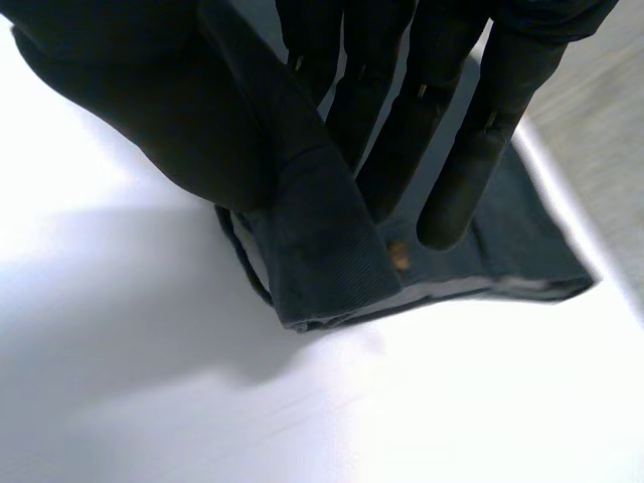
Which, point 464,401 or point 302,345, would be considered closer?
point 302,345

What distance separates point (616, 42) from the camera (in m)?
0.531

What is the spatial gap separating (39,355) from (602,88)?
0.687m

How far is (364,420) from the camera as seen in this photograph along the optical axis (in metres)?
0.175

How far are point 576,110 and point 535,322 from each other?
0.429m

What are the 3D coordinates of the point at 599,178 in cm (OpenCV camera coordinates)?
(39.7, -8.4, 55.6)

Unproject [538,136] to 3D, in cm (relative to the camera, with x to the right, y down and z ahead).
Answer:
(30.8, -14.3, 55.0)

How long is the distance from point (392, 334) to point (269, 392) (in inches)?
3.04

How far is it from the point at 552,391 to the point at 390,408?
15.3 centimetres

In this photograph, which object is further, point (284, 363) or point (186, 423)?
point (284, 363)

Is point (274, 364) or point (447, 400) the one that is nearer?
point (274, 364)

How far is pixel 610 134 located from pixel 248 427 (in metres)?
0.622

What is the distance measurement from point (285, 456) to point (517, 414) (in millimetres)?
160

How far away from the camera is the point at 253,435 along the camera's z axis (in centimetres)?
14.6

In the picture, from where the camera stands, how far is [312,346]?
17.6cm

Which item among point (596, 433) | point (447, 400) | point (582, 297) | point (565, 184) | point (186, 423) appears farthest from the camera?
point (565, 184)

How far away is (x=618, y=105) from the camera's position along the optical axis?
21.00 inches

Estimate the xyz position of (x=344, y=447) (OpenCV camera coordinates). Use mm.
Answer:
(11, 87, 164)

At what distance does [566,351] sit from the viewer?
304mm

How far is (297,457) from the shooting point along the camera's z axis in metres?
0.151

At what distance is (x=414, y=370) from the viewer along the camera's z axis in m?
0.204

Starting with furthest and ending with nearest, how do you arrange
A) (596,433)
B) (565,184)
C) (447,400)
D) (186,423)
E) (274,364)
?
(565,184)
(596,433)
(447,400)
(274,364)
(186,423)

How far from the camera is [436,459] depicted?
0.187 metres
